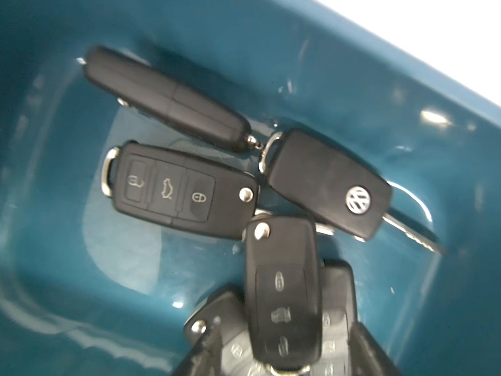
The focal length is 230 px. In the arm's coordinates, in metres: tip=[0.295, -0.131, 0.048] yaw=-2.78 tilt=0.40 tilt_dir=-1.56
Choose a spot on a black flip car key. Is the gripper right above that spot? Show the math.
Black flip car key: pixel (175, 189)
Spot straight below the gripper: (280, 324)
Gap right in the picture ~ -0.043 m
Gap up in the picture ~ 0.055 m
Picture right, in the arm's axes = (cos(yaw), sin(yaw)) = (cos(-2.78), sin(-2.78)) = (-0.935, -0.354)
Picture up, in the arm's axes = (-sin(yaw), cos(yaw)) = (0.354, -0.935)
Move = gap right * picture right + gap up * picture up = -0.043 * (-0.935, -0.354) + 0.055 * (0.354, -0.935) = (0.060, -0.036) m
New position = tip + move = (0.295, -0.131) + (0.060, -0.036) = (0.355, -0.167) m
Length of the move = sqrt(0.060**2 + (-0.036)**2) = 0.070 m
Lined up (within 0.02 m)? 0.070 >= 0.02, so no
